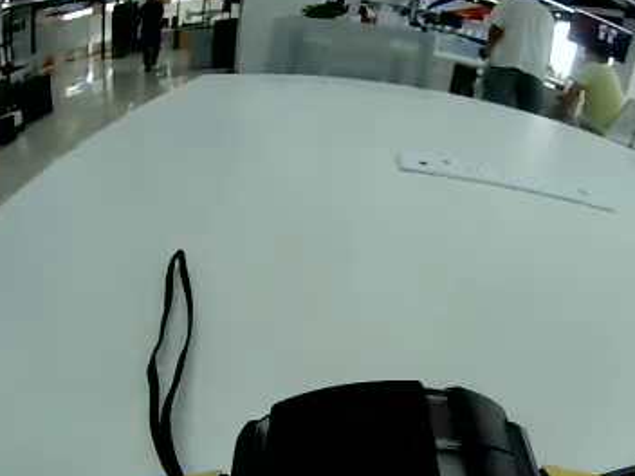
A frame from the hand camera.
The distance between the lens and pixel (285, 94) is 689 mm.
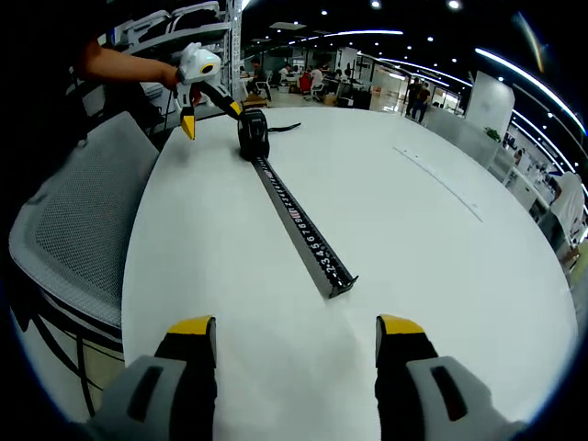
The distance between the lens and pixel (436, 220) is 258 mm.
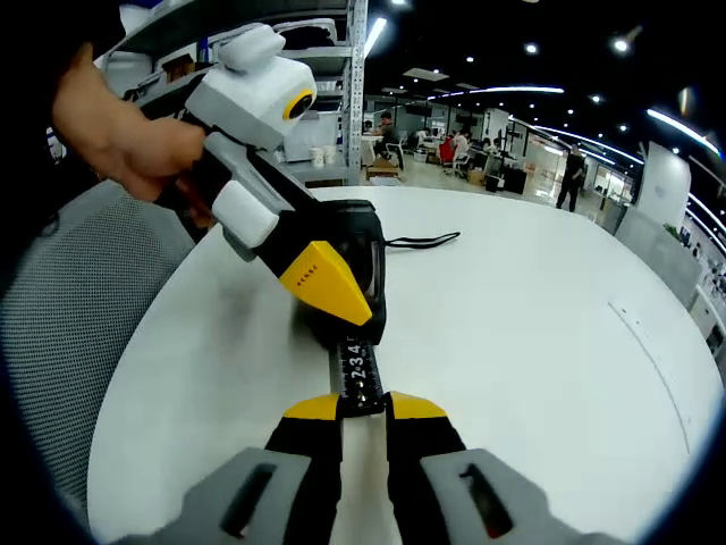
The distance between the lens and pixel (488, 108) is 4220 mm.
